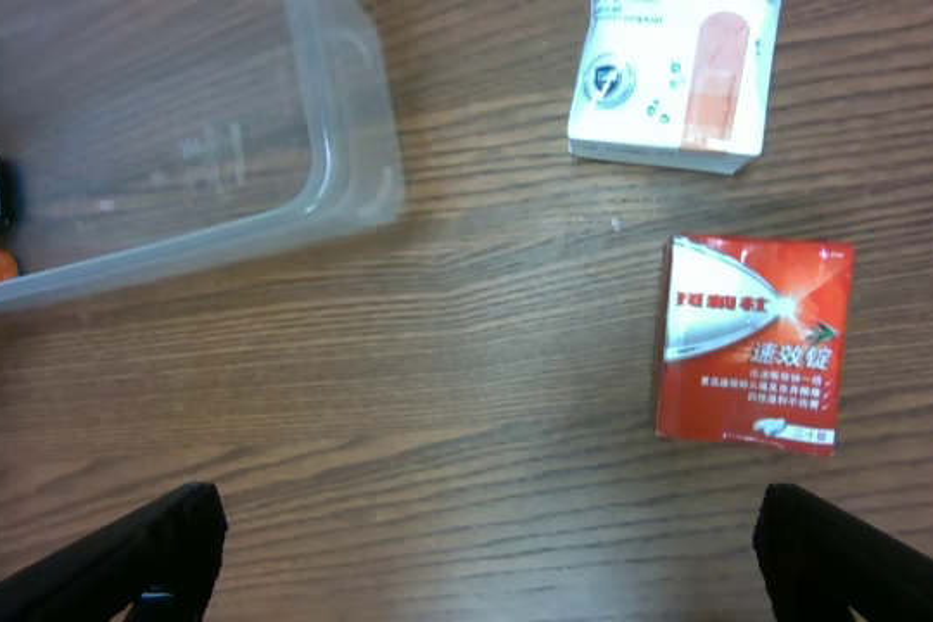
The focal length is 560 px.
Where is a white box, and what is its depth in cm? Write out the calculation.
Position in the image: (669, 104)
Edges: (578, 67), (767, 89)
Size in pixels = sqrt((767 - 578)^2 + (89 - 67)^2) = 190 px
Physical size: about 7.5 cm
Distance = focal length * physical size / size in pixels = 560 * 7.5 / 190 = 22.1 cm
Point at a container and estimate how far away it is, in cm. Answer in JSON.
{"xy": [185, 120], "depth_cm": 32.1}
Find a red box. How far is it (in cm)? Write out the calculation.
Position in the image: (757, 291)
Edges: (740, 442), (761, 241)
Size in pixels = sqrt((761 - 740)^2 + (442 - 241)^2) = 202 px
Physical size: about 8.4 cm
Distance = focal length * physical size / size in pixels = 560 * 8.4 / 202 = 23.3 cm
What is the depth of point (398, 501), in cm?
30.1
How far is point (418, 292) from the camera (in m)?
0.294
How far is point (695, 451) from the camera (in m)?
0.265
